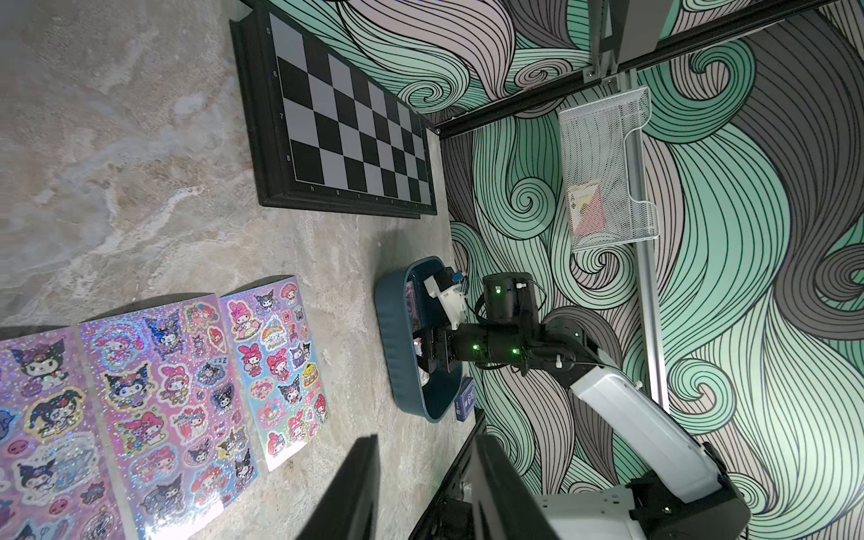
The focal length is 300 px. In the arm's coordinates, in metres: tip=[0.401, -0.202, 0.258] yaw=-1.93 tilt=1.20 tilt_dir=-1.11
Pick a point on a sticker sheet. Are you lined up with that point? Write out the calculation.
Sticker sheet: pixel (265, 316)
Going straight down, the gripper lands at: (123, 405)
Gap right in the image ≈ 0.094 m
Gap up in the image ≈ 0.073 m
Image right, in the arm's axes = (cos(yaw), sin(yaw)) = (cos(-1.93), sin(-1.93)) = (-0.352, -0.936)
Image up, in the arm's axes = (-sin(yaw), cos(yaw)) = (0.936, -0.352)
Move = gap right · image right + gap up · image up = 0.094 · (-0.352, -0.936) + 0.073 · (0.936, -0.352) = (0.035, -0.114) m
New position = tip + move = (0.401, -0.202) + (0.035, -0.114) = (0.436, -0.316) m
Length of the move = √(0.035² + (-0.114)²) = 0.119 m
Lined up (within 0.02 m)? 0.119 ≥ 0.02, so no
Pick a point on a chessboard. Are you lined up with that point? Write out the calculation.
Chessboard: pixel (337, 137)
Going straight down, the gripper lands at: (123, 405)
Gap right in the image ≈ 0.130 m
Gap up in the image ≈ 0.285 m
Image right, in the arm's axes = (cos(yaw), sin(yaw)) = (cos(-1.93), sin(-1.93)) = (-0.352, -0.936)
Image up, in the arm's axes = (-sin(yaw), cos(yaw)) = (0.936, -0.352)
Move = gap right · image right + gap up · image up = 0.130 · (-0.352, -0.936) + 0.285 · (0.936, -0.352) = (0.221, -0.222) m
New position = tip + move = (0.401, -0.202) + (0.221, -0.222) = (0.622, -0.424) m
Length of the move = √(0.221² + (-0.222)²) = 0.313 m
Lined up (within 0.02 m)? 0.313 ≥ 0.02, so no
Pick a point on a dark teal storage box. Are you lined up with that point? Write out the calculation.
Dark teal storage box: pixel (418, 394)
Going straight down, the gripper lands at: (123, 405)
Gap right in the image ≈ 0.317 m
Gap up in the image ≈ -0.013 m, after correcting for the viewing angle (in raw pixels, the point is above the landing spot)
Image right, in the arm's axes = (cos(yaw), sin(yaw)) = (cos(-1.93), sin(-1.93)) = (-0.352, -0.936)
Image up, in the arm's axes = (-sin(yaw), cos(yaw)) = (0.936, -0.352)
Move = gap right · image right + gap up · image up = 0.317 · (-0.352, -0.936) + (-0.013) · (0.936, -0.352) = (-0.124, -0.292) m
New position = tip + move = (0.401, -0.202) + (-0.124, -0.292) = (0.277, -0.494) m
Length of the move = √((-0.124)² + (-0.292)²) = 0.317 m
Lined up (within 0.02 m)? 0.317 ≥ 0.02, so no
